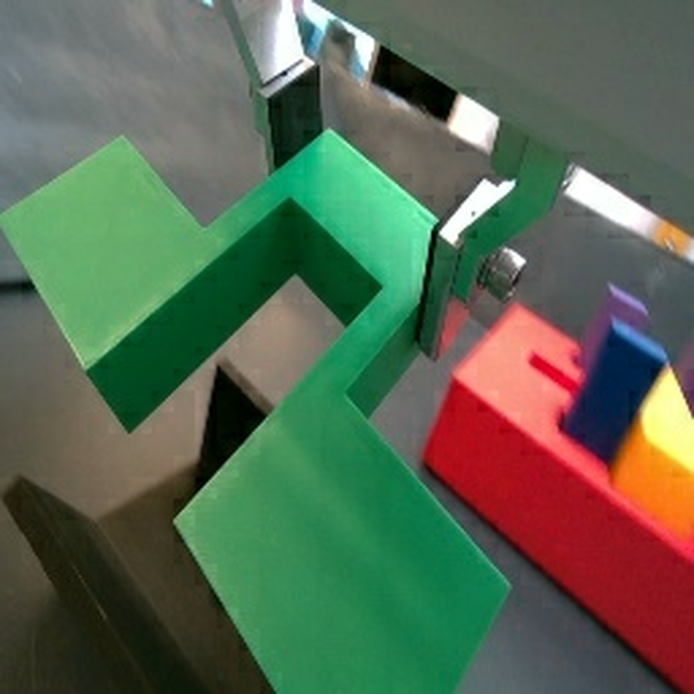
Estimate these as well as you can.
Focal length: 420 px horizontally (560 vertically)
Between point (573, 532) and point (253, 464), what's closest to the camera? -> point (253, 464)
Is point (600, 440) nearer than 5 inches to the camera or not? True or false? -> False.
Find the distance between point (296, 670) and the camera. I need it in inches. Digits only. -> 3.0
How far from the camera would you say point (304, 71) is, in inches? Digits only. -> 5.2
